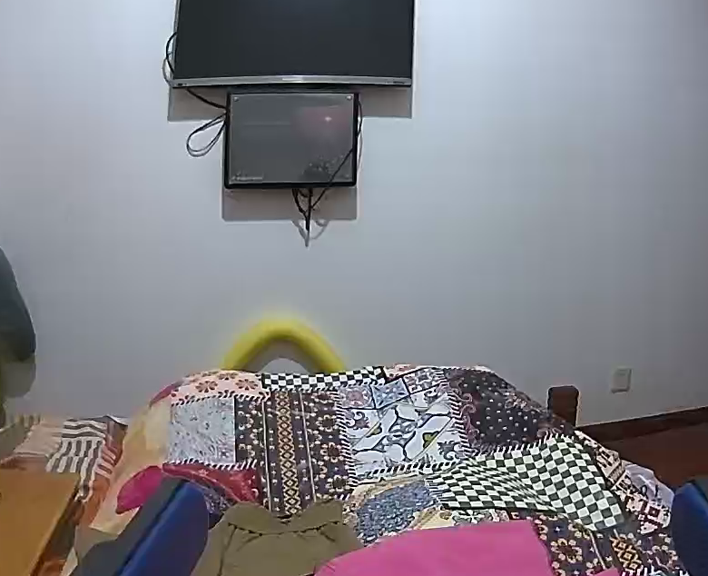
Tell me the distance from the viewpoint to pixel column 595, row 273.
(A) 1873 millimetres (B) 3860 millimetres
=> A
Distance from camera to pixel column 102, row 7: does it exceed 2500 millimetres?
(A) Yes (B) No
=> B
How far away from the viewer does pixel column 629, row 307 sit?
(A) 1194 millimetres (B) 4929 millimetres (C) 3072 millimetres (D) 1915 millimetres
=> D
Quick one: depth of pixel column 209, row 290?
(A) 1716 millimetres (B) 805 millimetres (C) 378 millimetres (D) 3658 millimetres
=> A
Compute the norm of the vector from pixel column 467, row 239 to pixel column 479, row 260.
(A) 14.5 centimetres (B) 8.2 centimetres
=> B
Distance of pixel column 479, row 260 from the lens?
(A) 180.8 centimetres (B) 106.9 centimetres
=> A
